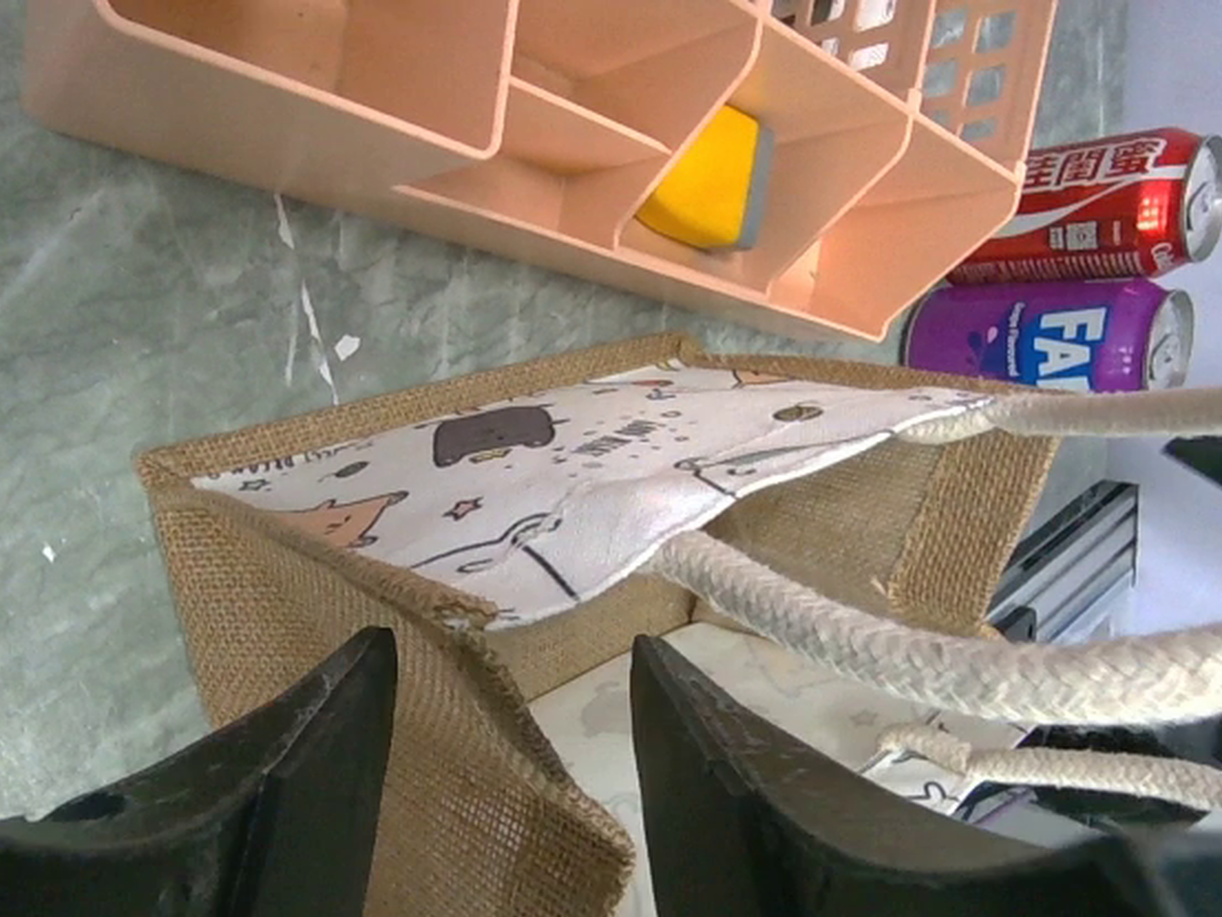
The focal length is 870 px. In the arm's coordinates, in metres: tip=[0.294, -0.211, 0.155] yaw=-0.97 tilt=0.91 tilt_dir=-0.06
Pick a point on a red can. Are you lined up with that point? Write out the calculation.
Red can: pixel (1112, 208)
Where the gripper would land, going straight down: (236, 524)
Gap right in the picture ≈ 0.361 m
Gap up in the picture ≈ 0.114 m
Picture right, in the arm's axes = (cos(yaw), sin(yaw)) = (cos(-0.97), sin(-0.97)) = (0.565, -0.825)
Picture up, in the arm's axes = (-sin(yaw), cos(yaw)) = (0.825, 0.565)
Move = gap right * picture right + gap up * picture up = 0.361 * (0.565, -0.825) + 0.114 * (0.825, 0.565) = (0.298, -0.233) m
Goal = tip + move = (0.294, -0.211) + (0.298, -0.233) = (0.592, -0.444) m
Length of the move = sqrt(0.298^2 + (-0.233)^2) = 0.378 m
Lined up (within 0.02 m)? 0.378 >= 0.02, so no
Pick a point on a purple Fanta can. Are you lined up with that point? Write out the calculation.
Purple Fanta can: pixel (1079, 332)
Where the gripper would land, going straight down: (236, 524)
Gap right in the picture ≈ 0.353 m
Gap up in the picture ≈ 0.061 m
Picture right, in the arm's axes = (cos(yaw), sin(yaw)) = (cos(-0.97), sin(-0.97)) = (0.565, -0.825)
Picture up, in the arm's axes = (-sin(yaw), cos(yaw)) = (0.825, 0.565)
Move = gap right * picture right + gap up * picture up = 0.353 * (0.565, -0.825) + 0.061 * (0.825, 0.565) = (0.250, -0.257) m
Goal = tip + move = (0.294, -0.211) + (0.250, -0.257) = (0.544, -0.468) m
Length of the move = sqrt(0.250^2 + (-0.257)^2) = 0.359 m
Lined up (within 0.02 m)? 0.359 >= 0.02, so no
